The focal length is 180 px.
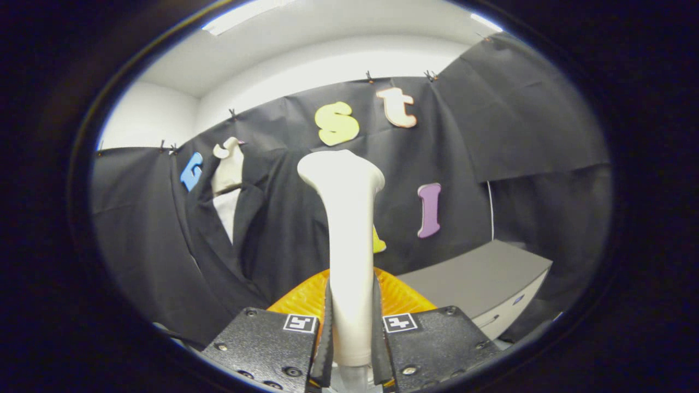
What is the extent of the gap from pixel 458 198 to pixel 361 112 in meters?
0.716

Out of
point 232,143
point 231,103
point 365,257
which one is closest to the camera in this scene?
point 365,257

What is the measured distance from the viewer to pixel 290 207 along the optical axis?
31.8cm

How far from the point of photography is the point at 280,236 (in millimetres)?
308

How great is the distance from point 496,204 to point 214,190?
118.6cm

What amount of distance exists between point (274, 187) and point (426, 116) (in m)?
0.860

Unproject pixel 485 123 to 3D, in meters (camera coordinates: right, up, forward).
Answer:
(0.605, 0.400, 0.560)

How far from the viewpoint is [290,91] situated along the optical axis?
79.6 centimetres

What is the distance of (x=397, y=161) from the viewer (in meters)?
0.790

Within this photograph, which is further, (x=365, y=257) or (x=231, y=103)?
(x=231, y=103)

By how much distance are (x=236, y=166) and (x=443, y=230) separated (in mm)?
961

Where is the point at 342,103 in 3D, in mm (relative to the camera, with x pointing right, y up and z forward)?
(-60, 556, 766)

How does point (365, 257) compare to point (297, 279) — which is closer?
point (365, 257)

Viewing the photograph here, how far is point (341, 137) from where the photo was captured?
778 millimetres

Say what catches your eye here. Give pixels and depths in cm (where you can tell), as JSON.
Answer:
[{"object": "grey cabinet", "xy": [480, 279], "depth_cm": 35.1}, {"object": "orange ribbed dome", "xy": [402, 297]}, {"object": "white cord", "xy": [491, 210]}, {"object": "white garment steamer", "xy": [349, 240], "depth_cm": 12.7}]

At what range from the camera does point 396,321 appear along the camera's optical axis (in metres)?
0.061

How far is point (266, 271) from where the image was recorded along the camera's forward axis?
0.969ft

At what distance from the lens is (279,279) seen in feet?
0.975
